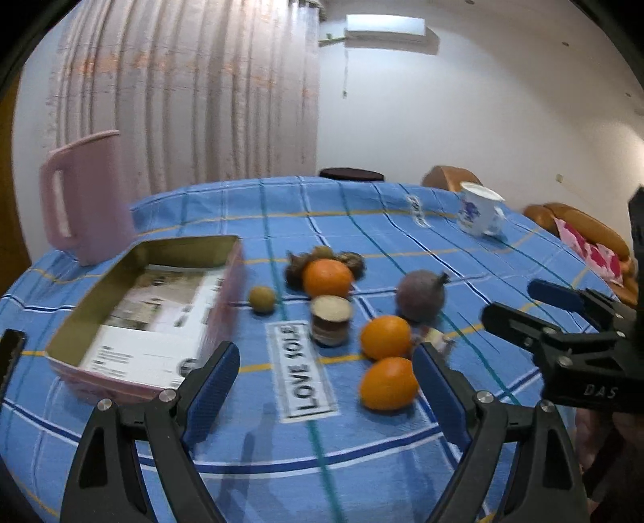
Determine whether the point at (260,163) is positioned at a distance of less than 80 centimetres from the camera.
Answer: no
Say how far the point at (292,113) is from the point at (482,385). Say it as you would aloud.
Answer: two hundred thirty-four centimetres
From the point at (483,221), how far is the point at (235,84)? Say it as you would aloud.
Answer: one hundred fifty-three centimetres
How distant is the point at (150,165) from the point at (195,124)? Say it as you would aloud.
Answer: thirty-five centimetres
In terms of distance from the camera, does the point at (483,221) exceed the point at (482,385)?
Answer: yes
